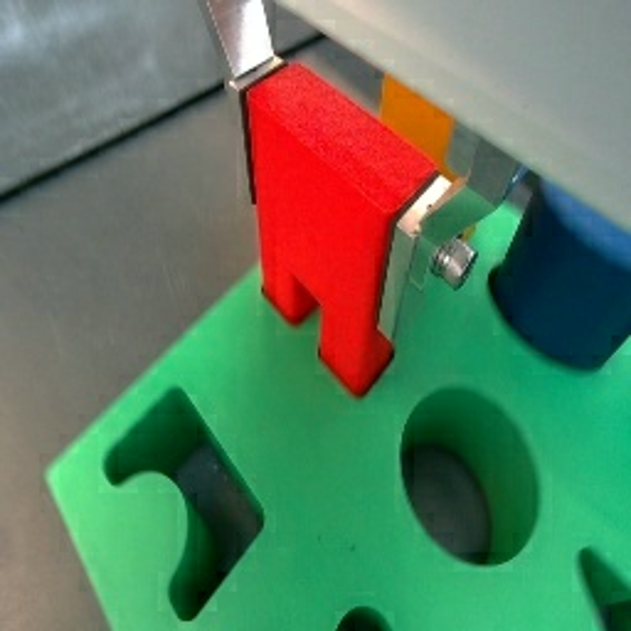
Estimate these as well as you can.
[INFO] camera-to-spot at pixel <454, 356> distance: 0.17 m
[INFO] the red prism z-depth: 0.13 m
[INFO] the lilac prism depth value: Not visible
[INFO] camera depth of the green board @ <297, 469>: 0.15 m
